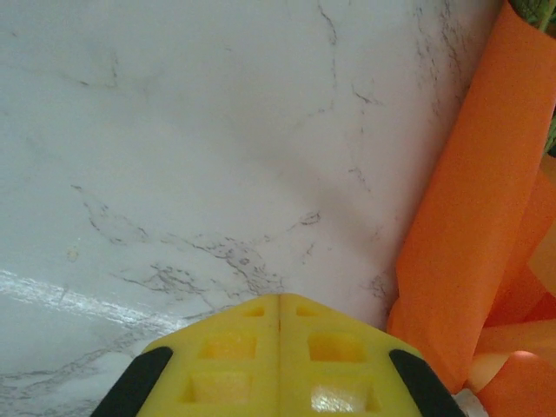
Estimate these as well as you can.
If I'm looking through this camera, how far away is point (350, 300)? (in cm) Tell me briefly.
I'd estimate 23.6 cm.
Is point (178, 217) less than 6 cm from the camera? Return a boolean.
False
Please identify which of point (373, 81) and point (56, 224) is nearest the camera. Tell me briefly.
That's point (56, 224).
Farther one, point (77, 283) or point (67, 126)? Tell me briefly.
Point (77, 283) sits farther back.
